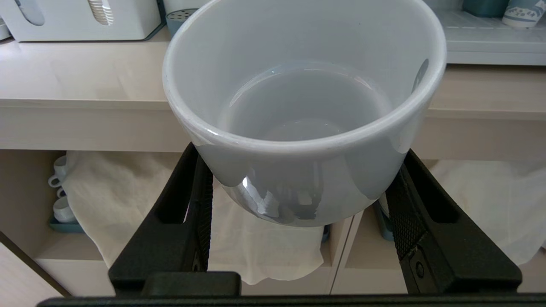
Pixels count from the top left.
Between pixel (147, 103) and pixel (531, 271), the one that comes first in depth is pixel (147, 103).
The z-distance from the camera to pixel (221, 217) is 27.5 in.
In this photo, of pixel (309, 270) and pixel (486, 68), the one closer to the camera is pixel (486, 68).
The distance from the camera to pixel (492, 87) is 17.5 in.
The z-distance from the camera to pixel (139, 115) is 16.6 in.
The straight-line distance between pixel (139, 115) and pixel (531, 271) is 39.6 in.
Pixel (486, 68) and pixel (147, 103) sit about 22.6 in from each other.
